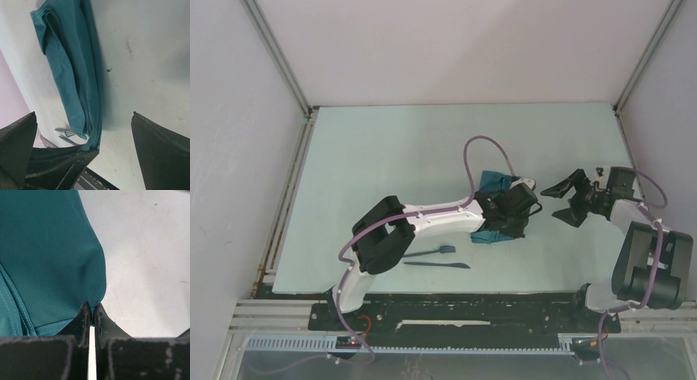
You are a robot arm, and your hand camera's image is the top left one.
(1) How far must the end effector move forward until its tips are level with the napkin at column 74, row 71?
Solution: 0.119 meters
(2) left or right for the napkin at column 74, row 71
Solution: Left
